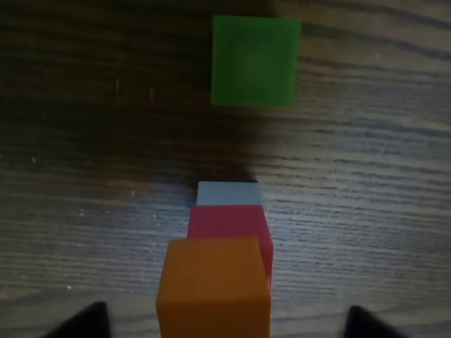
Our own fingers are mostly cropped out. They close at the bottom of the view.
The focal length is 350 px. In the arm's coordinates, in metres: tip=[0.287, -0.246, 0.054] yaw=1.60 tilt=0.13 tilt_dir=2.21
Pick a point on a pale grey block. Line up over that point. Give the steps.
Pale grey block: pixel (219, 193)
Going straight down, the gripper lands at: (222, 325)
Gap right in the picture ~ 0.001 m
Gap up in the picture ~ 0.017 m
Picture right, in the arm's axes = (cos(yaw), sin(yaw)) = (cos(1.60), sin(1.60)) = (-0.029, 1.000)
Picture up, in the arm's axes = (-sin(yaw), cos(yaw)) = (-1.000, -0.029)
Move = gap right * picture right + gap up * picture up = 0.001 * (-0.029, 1.000) + 0.017 * (-1.000, -0.029) = (-0.017, 0.001) m
Target = tip + move = (0.287, -0.246) + (-0.017, 0.001) = (0.270, -0.245) m
Distance to move = sqrt((-0.017)**2 + 0.001**2) = 0.017 m
Lined up before the move (within 0.02 m)? 0.017 < 0.02, so yes
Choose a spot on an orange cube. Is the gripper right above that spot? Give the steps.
Orange cube: pixel (214, 298)
Going straight down, the gripper lands at: (222, 325)
Gap right in the picture ~ -0.002 m
Gap up in the picture ~ 0.019 m
Picture right, in the arm's axes = (cos(yaw), sin(yaw)) = (cos(1.60), sin(1.60)) = (-0.029, 1.000)
Picture up, in the arm's axes = (-sin(yaw), cos(yaw)) = (-1.000, -0.029)
Move = gap right * picture right + gap up * picture up = -0.002 * (-0.029, 1.000) + 0.019 * (-1.000, -0.029) = (-0.019, -0.003) m
Target = tip + move = (0.287, -0.246) + (-0.019, -0.003) = (0.268, -0.249) m
Distance to move = sqrt((-0.019)**2 + (-0.003)**2) = 0.019 m
Lined up (within 0.02 m)? 0.019 < 0.02, so yes
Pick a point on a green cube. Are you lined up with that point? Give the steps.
Green cube: pixel (255, 41)
Going straight down, the gripper lands at: (222, 325)
Gap right in the picture ~ 0.013 m
Gap up in the picture ~ 0.073 m
Picture right, in the arm's axes = (cos(yaw), sin(yaw)) = (cos(1.60), sin(1.60)) = (-0.029, 1.000)
Picture up, in the arm's axes = (-sin(yaw), cos(yaw)) = (-1.000, -0.029)
Move = gap right * picture right + gap up * picture up = 0.013 * (-0.029, 1.000) + 0.073 * (-1.000, -0.029) = (-0.073, 0.011) m
Target = tip + move = (0.287, -0.246) + (-0.073, 0.011) = (0.214, -0.235) m
Distance to move = sqrt((-0.073)**2 + 0.011**2) = 0.074 m
Lined up (within 0.02 m)? 0.074 >= 0.02, so no
